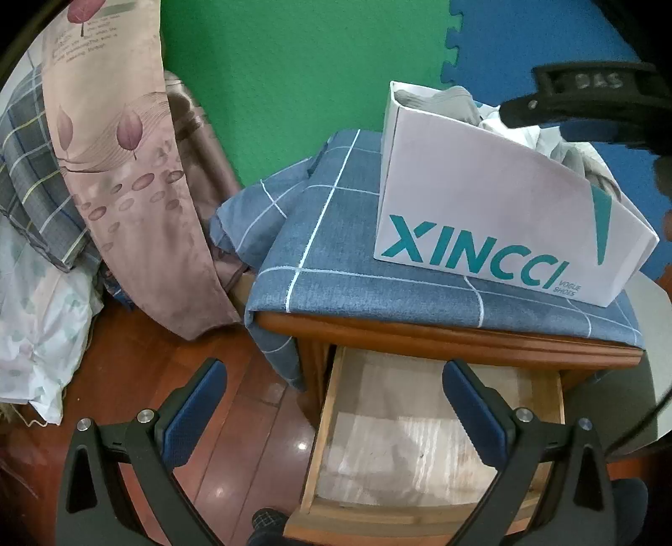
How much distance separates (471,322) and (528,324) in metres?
0.051

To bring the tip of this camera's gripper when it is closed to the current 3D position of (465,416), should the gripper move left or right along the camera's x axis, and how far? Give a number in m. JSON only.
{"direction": "right", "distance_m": 0.052}

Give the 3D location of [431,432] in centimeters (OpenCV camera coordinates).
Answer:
(13.9, 21.0, 30.7)

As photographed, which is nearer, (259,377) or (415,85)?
(415,85)

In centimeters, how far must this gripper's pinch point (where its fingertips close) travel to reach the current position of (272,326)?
6.9

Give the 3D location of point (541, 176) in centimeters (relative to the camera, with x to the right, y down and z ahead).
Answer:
(12.7, -6.7, 11.0)

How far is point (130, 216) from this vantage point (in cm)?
39.7

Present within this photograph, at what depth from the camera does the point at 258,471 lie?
456mm

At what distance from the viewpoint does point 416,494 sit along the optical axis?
0.815 feet

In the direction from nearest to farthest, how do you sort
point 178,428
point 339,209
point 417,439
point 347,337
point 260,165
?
point 178,428, point 347,337, point 339,209, point 417,439, point 260,165

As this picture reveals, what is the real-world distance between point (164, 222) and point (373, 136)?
1.451 feet

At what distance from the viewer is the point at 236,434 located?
50.9cm

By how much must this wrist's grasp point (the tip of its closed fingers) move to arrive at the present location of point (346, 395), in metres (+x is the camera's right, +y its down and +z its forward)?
(0.017, 0.121, 0.210)

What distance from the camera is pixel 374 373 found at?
1.196ft

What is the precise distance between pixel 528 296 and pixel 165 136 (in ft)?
1.967

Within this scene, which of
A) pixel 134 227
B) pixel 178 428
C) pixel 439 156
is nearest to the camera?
pixel 178 428

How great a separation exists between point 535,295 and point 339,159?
280 mm

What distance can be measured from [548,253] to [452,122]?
129 mm

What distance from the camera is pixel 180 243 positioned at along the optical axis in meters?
0.475

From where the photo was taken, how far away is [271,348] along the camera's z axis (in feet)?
0.815

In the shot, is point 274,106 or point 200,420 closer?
point 200,420

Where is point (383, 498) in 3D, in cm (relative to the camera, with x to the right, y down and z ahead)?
(6.4, 27.8, 24.8)

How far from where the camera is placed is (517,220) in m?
0.140

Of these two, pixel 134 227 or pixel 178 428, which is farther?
pixel 134 227

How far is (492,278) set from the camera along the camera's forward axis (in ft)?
0.602

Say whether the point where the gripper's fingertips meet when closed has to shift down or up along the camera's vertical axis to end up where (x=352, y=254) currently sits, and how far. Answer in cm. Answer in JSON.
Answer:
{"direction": "up", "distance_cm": 5.8}
